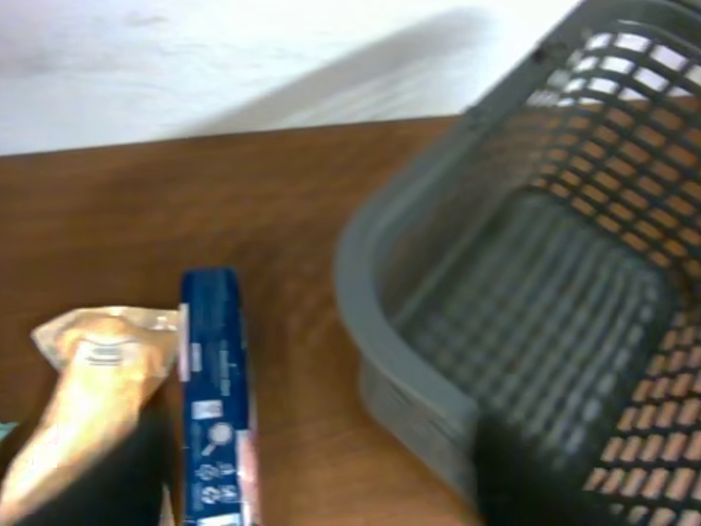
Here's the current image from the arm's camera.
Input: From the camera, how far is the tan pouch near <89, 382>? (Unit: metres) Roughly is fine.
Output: about 0.44 m
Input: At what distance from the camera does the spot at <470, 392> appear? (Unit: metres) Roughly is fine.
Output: about 0.50 m
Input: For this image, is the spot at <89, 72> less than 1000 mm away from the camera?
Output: yes
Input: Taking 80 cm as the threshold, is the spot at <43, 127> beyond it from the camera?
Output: no
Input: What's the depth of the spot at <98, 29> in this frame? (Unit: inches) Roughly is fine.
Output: about 19 in
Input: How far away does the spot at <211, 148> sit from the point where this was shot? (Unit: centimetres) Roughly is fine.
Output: about 62 cm
